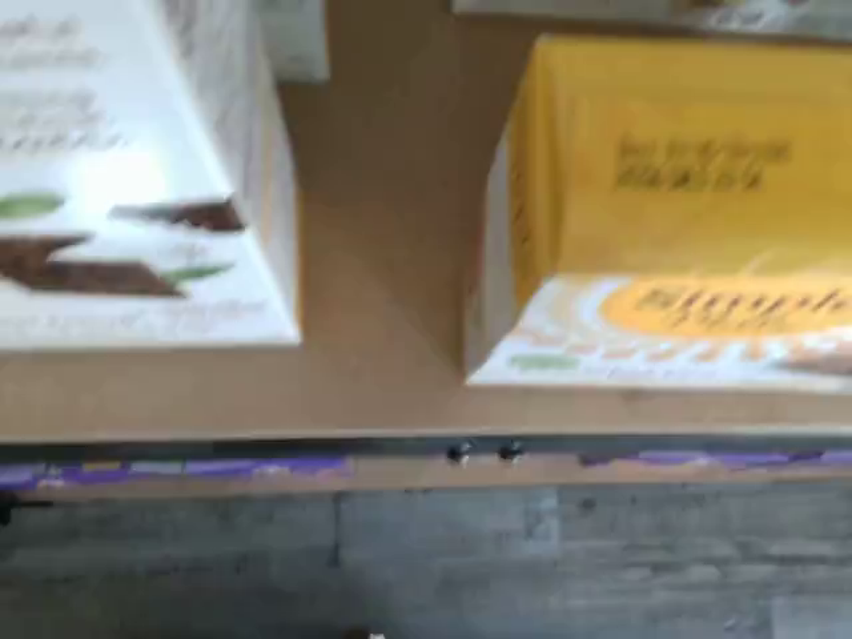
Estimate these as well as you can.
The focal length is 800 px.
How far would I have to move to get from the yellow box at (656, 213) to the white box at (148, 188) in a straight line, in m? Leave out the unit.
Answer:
0.085
